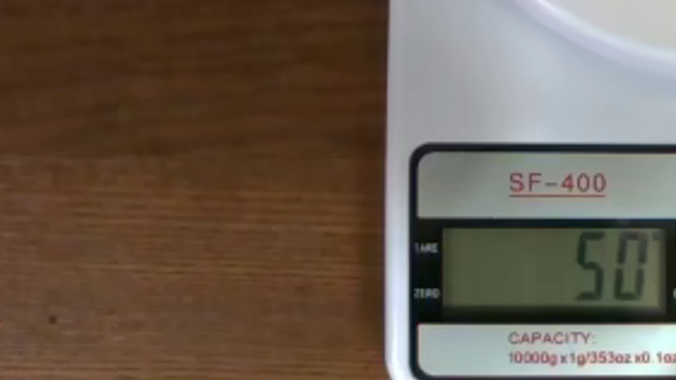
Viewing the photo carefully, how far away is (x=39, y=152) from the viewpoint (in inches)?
8.78

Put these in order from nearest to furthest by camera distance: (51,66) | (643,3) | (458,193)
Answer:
(643,3) < (458,193) < (51,66)

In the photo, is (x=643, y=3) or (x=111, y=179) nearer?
(x=643, y=3)

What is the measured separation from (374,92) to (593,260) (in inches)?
2.86

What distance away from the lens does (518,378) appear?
178mm

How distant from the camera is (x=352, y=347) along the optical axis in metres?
0.201

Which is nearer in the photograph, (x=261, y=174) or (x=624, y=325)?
(x=624, y=325)

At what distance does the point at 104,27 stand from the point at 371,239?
3.58 inches

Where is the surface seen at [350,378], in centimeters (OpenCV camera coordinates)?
(0.4, 4.8, 20.0)

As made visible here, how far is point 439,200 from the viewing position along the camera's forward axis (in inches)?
7.13

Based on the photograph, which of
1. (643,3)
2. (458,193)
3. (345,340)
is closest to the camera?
(643,3)

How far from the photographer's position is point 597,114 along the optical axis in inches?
6.84

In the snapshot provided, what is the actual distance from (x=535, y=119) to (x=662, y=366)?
0.215 feet

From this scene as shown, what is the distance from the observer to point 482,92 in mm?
180

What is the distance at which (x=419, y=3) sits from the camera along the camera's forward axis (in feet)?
0.606

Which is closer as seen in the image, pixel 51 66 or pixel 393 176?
pixel 393 176

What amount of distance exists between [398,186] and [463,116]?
22mm

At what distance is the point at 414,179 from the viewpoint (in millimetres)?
182

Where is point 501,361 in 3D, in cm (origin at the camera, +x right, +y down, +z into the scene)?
(3.8, 4.0, 17.9)

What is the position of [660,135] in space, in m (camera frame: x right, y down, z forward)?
(0.074, -0.013, 0.171)

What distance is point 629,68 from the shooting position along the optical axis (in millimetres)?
172

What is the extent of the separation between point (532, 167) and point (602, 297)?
0.035m

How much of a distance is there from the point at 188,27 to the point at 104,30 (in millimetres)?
22
